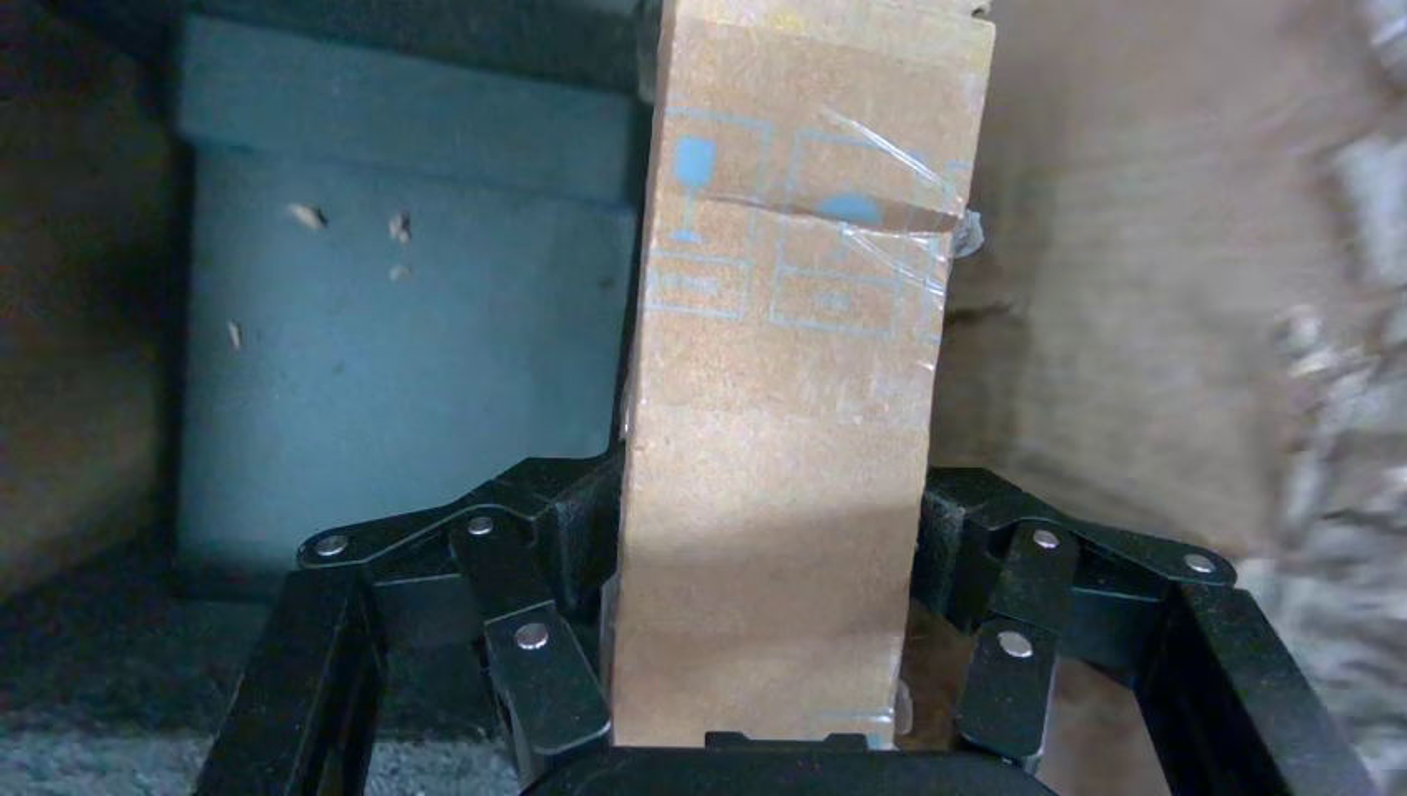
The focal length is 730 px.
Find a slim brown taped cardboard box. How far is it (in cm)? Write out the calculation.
Position in the image: (823, 92)
Edge pixels: (634, 359), (931, 384)
Apparent size = √((931 - 634)² + (384 - 359)²) = 298 px
Physical size ≈ 5.1 cm
Distance = focal length × physical size / apparent size = 730 × 5.1 / 298 = 12.5 cm
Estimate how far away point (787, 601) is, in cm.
12.6
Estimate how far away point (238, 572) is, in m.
0.310
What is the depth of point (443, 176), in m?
0.293
